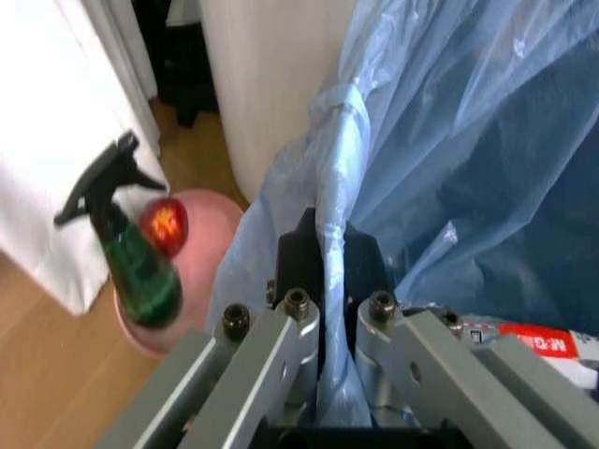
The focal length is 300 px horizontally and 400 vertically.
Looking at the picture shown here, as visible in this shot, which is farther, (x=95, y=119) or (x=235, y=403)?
(x=95, y=119)

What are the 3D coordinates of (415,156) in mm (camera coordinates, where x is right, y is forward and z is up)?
(79, 203, 35)

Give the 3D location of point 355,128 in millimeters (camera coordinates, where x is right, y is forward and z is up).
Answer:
(20, 108, 26)

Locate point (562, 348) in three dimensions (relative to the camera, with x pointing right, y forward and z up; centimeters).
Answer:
(16.7, 19.0, -5.8)

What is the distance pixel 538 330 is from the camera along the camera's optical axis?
199 millimetres

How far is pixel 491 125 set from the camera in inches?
7.79

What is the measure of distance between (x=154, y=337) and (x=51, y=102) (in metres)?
0.248

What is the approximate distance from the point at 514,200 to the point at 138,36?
58.4 cm

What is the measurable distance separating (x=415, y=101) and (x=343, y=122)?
0.102 meters

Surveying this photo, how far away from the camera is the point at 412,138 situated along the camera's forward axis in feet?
0.654

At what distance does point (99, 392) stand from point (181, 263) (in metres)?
0.166

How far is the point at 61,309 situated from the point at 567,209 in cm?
59.5

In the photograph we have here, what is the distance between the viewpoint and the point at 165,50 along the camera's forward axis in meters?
0.608

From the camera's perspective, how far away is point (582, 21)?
15.4cm

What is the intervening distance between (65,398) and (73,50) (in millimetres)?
329

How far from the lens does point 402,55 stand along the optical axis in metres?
0.148

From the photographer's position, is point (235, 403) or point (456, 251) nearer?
point (235, 403)

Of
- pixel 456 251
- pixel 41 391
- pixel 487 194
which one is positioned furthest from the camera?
pixel 41 391

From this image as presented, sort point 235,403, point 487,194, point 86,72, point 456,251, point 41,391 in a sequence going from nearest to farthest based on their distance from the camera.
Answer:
point 235,403 < point 487,194 < point 456,251 < point 86,72 < point 41,391

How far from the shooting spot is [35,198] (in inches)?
13.36

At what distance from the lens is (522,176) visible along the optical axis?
0.679 feet

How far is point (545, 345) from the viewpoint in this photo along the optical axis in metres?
0.192

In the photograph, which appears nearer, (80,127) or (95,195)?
(95,195)
